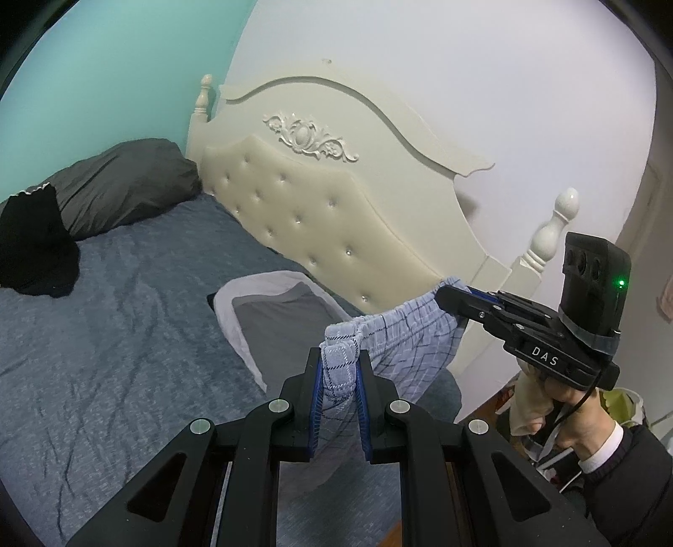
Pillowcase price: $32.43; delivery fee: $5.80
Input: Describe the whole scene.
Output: A bedroom is seen through a wide-angle camera, with a bed covered in blue-grey bedding, dark pillows and an ornate cream headboard against pale and turquoise walls. A black gripper reaches in from the bottom of the view towards a checked cloth. On the right, a person's hand holds another black device marked DAS, which also has hold of the cloth.
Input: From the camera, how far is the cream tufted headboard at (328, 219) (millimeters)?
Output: about 697 mm
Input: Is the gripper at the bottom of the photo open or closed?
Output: Its jaws are slightly apart, with cloth between them.
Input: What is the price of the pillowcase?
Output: The pillowcase costs $32.43.
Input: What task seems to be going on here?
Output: Handling a checked cloth over a bed
